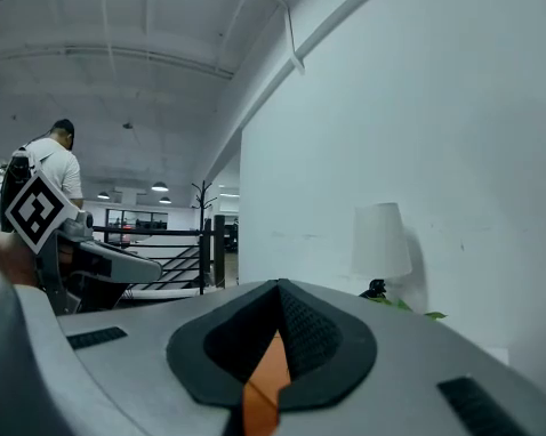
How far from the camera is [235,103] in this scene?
6.249 feet

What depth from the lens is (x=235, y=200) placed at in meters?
4.65

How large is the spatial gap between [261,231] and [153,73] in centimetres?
323.5

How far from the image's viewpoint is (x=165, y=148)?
13.736 feet

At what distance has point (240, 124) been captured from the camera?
1.68 metres

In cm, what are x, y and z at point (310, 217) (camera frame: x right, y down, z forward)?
(17.5, -0.1, 80.1)

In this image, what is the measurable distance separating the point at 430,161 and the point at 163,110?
170.71 inches

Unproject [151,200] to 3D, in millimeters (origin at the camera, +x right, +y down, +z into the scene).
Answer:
(-4048, -495, 5054)

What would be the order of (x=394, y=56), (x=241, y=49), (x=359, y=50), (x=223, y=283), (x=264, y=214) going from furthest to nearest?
(x=223, y=283) → (x=241, y=49) → (x=264, y=214) → (x=359, y=50) → (x=394, y=56)

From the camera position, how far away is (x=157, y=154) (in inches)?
168.70

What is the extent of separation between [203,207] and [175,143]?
296.2cm

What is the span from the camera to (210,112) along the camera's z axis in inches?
125.86

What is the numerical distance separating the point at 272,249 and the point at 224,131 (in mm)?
1991

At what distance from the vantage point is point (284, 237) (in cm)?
98.3

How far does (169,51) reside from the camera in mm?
1553

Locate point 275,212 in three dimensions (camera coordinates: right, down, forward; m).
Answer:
(0.018, -0.032, 1.081)

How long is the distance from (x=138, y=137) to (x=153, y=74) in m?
2.23

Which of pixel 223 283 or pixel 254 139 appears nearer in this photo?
pixel 254 139

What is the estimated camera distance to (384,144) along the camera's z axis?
1.550ft

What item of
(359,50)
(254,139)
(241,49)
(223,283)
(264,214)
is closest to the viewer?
(359,50)

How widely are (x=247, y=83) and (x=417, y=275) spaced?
7.211ft

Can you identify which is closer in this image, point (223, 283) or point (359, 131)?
point (359, 131)

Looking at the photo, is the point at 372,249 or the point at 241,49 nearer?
the point at 372,249
